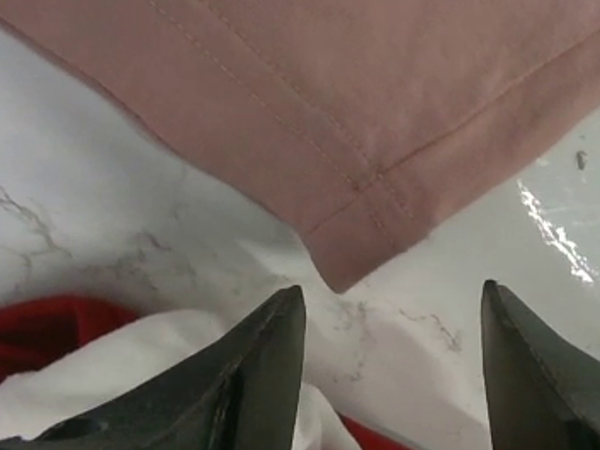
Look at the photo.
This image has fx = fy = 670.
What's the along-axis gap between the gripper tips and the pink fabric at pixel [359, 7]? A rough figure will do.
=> Around 3 cm
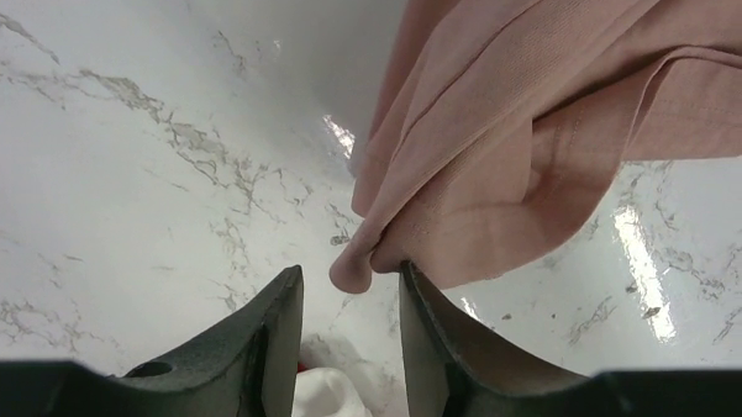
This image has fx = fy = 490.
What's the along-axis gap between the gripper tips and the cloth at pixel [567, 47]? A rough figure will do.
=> Around 3 cm
